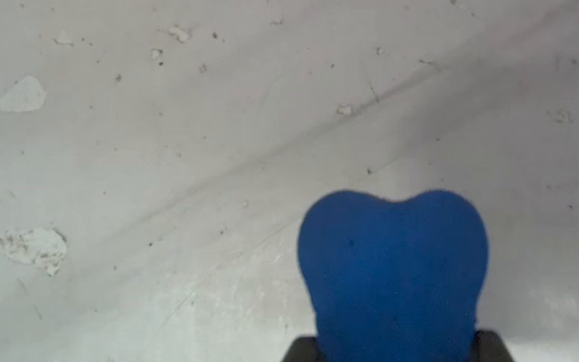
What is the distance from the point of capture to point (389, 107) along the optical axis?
0.475ft

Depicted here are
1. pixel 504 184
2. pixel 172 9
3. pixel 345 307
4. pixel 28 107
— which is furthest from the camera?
pixel 28 107

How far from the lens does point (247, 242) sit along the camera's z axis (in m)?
0.165

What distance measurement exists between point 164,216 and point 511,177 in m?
0.109

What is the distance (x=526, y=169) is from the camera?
13.5 cm

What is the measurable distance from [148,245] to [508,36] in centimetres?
12.8

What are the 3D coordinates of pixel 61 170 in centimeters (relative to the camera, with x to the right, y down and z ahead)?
(-7.2, -0.5, 18.1)

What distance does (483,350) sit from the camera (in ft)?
0.288

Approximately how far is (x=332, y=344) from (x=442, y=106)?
76 millimetres

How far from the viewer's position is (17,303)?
0.193 metres

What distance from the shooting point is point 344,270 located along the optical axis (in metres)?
0.094

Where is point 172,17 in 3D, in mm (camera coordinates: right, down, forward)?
(-36, -49, 161)

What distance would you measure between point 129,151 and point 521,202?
124mm

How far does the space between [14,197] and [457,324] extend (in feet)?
0.511

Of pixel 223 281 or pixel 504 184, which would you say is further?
pixel 223 281

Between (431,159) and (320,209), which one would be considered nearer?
(320,209)

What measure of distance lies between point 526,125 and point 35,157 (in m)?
0.158

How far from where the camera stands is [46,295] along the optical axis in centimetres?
19.0

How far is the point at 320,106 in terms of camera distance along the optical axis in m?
0.151

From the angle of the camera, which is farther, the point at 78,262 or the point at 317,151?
the point at 78,262

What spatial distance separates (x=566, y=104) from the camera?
129 millimetres

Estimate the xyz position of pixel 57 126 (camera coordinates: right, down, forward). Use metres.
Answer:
(-0.073, -0.018, 0.179)

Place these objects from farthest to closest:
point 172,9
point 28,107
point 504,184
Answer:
point 28,107
point 172,9
point 504,184
